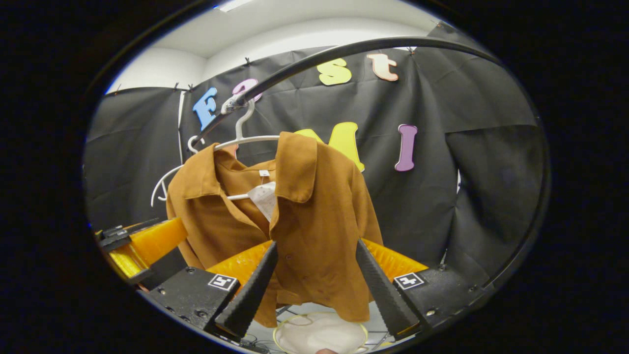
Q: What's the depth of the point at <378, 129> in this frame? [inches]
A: ~29.8 inches.
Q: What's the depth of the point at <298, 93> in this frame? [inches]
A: ~29.9 inches.
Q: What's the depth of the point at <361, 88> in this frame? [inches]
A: ~27.4 inches.
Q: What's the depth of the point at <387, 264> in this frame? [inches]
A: ~3.7 inches.
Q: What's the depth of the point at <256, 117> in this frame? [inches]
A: ~32.7 inches.
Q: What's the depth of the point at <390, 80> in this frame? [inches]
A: ~24.9 inches.
